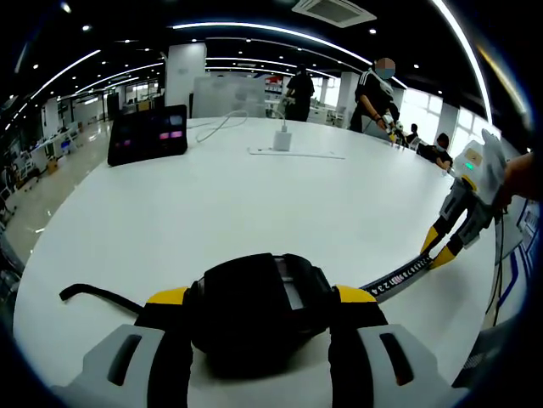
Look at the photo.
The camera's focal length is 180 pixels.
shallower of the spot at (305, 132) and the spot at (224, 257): the spot at (224, 257)
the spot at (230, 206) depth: 25.1cm
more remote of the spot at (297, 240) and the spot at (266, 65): the spot at (266, 65)
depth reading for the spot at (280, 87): 502.1cm
